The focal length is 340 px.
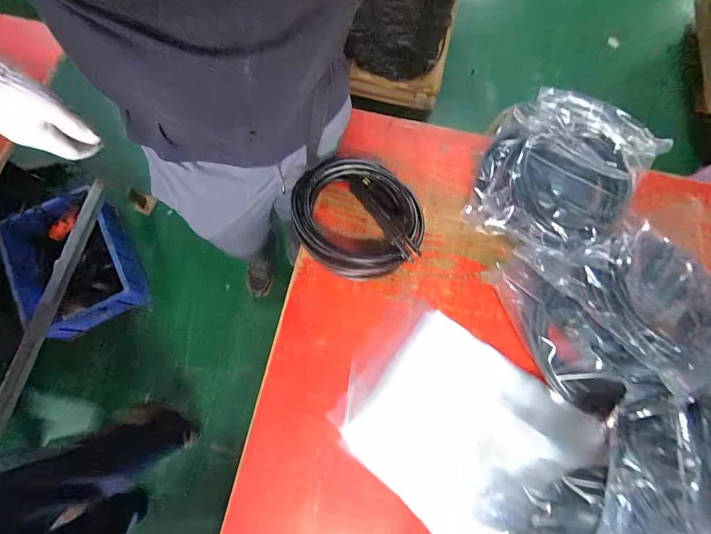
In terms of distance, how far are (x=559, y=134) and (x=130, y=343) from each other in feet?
5.33

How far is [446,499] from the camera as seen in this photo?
0.53 metres

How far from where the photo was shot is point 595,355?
594mm

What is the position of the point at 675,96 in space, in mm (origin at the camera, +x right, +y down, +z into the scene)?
(1633, -871, 1752)

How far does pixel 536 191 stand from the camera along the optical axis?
1.948ft

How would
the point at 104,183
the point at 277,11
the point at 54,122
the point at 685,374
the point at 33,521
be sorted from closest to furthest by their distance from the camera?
the point at 277,11, the point at 54,122, the point at 685,374, the point at 33,521, the point at 104,183

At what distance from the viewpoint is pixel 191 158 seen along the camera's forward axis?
1.870 ft

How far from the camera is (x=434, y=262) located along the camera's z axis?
667mm

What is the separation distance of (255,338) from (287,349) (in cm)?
90.3

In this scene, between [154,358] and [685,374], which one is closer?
[685,374]

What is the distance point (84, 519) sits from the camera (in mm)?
931

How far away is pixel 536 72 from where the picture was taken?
179.0 cm

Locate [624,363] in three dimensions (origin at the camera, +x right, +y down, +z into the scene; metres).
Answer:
(0.432, 0.155, 0.551)

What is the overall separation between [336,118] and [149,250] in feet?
4.27

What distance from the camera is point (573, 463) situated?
1.703 feet

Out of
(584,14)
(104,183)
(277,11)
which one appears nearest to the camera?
(277,11)

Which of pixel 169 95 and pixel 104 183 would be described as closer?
pixel 169 95

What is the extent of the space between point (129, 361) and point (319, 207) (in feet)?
3.98

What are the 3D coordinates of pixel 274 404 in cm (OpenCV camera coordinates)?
(-13.8, 23.4, 58.3)

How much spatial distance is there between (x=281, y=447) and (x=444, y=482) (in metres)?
0.27

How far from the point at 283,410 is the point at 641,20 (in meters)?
2.39

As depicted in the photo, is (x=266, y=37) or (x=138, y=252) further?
(x=138, y=252)

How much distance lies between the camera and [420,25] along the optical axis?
1.54m
